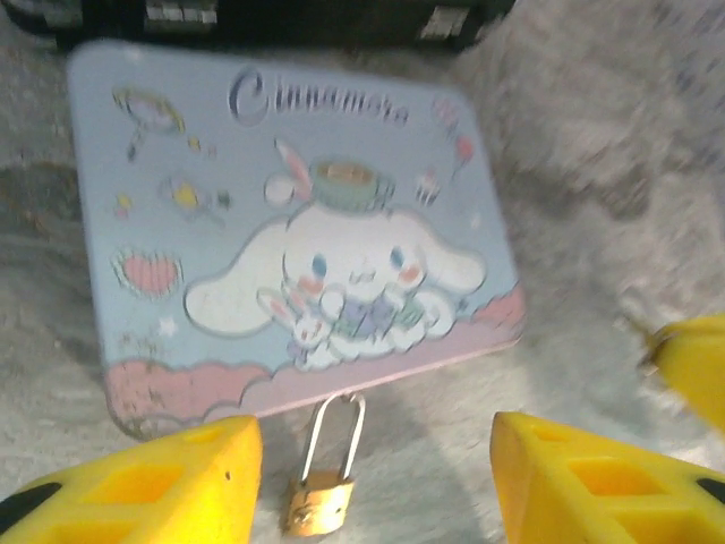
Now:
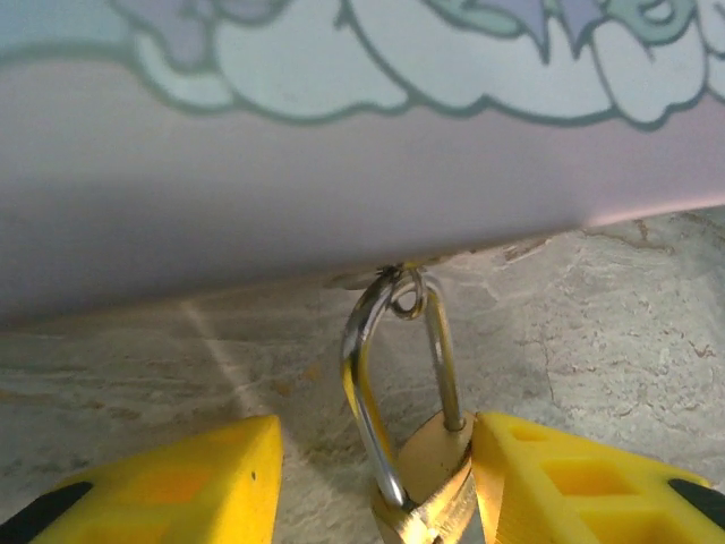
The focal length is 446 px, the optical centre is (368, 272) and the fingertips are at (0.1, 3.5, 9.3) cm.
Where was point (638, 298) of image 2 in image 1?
[479, 381]
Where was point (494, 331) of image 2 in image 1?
[395, 404]
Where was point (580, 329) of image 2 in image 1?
[444, 401]
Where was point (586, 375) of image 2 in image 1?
[448, 426]
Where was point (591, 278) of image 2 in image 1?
[450, 372]
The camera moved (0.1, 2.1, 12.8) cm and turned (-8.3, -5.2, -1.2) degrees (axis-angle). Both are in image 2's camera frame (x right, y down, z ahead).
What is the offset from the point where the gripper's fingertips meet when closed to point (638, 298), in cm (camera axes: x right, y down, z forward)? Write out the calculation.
Same point in image 1: (479, 381)
Lens distortion: small
With the camera's turn undone = (479, 381) rotated by (8.3, 5.2, 1.2) degrees = (518, 319)
Parallax in x = 518 − 638 = -120 px
Pixels from centre = 518 − 368 = 150 px
Depth = (focal length × move right − pixels from centre × move ahead) / parallax = (446 × 0.1 − 150 × 12.8) / (-120) = (44.6 − 1920) / (-120) = -1875.4 / (-120) = 15.6 cm
Right of the camera = (x − centre x) × depth / focal length = (638 − 368) × 15.6 / 446 = 9.4 cm
Down from the camera = (y − centre y) × depth / focal length = (298 − 272) × 15.6 / 446 = 0.9 cm
From the fingertips = (right, down, depth) − fingertips = (9.4, 0.9, 15.6) − (0.1, 3.5, 9.3) = (9.3, -2.6, 6.3) cm
Between the fingers? no
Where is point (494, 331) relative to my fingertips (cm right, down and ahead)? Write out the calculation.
Same point in image 1: (395, 404)
Lens distortion: small
With the camera's turn undone = (395, 404) rotated by (8.3, 5.2, 1.2) degrees = (432, 338)
Parallax in x = 432 − 494 = -62 px
Pixels from centre = 432 − 368 = 64 px
Depth = (focal length × move right − pixels from centre × move ahead) / parallax = (446 × 0.1 − 64 × 12.8) / (-62) = (44.6 − 819.2) / (-62) = -774.6 / (-62) = 12.5 cm
Right of the camera = (x − centre x) × depth / focal length = (494 − 368) × 12.5 / 446 = 3.5 cm
Down from the camera = (y − centre y) × depth / focal length = (331 − 272) × 12.5 / 446 = 1.7 cm
From the fingertips = (right, down, depth) − fingertips = (3.5, 1.7, 12.5) − (0.1, 3.5, 9.3) = (3.4, -1.8, 3.2) cm
Between the fingers? no
